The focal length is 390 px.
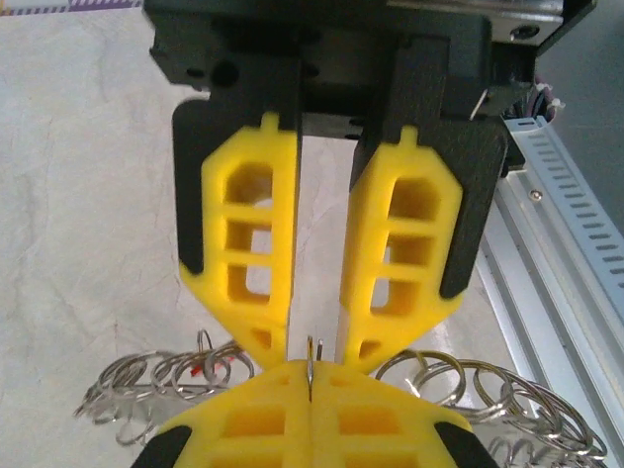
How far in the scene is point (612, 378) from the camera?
0.849ft

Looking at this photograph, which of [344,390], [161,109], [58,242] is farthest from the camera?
[161,109]

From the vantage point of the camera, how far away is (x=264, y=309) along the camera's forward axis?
0.090m

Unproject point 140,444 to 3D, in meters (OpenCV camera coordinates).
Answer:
(-0.108, 0.133, 0.240)

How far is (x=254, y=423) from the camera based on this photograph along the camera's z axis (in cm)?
7.1

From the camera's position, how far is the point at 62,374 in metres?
0.265

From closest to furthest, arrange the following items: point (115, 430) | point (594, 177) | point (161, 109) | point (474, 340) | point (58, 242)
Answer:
point (115, 430)
point (474, 340)
point (58, 242)
point (594, 177)
point (161, 109)

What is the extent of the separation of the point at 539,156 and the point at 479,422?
1.064 feet

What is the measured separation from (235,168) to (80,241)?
11.93 inches

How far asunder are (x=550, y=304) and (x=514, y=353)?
5.2 cm

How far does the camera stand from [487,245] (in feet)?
1.047

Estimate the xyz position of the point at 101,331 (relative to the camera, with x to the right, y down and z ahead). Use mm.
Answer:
(-155, 72, 281)

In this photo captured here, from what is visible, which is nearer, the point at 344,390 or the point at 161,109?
the point at 344,390

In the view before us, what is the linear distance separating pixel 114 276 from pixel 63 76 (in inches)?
11.79

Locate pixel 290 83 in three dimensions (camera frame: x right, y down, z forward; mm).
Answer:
(-4, -31, 80)

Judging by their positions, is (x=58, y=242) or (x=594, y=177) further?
(x=594, y=177)

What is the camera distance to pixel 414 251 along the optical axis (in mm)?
90

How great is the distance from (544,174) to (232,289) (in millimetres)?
363

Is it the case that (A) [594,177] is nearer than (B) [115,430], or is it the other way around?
(B) [115,430]

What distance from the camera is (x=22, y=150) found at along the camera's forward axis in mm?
386

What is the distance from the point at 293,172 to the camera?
0.267ft

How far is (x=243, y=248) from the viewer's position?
9.2 cm

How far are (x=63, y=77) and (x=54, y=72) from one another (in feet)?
0.056
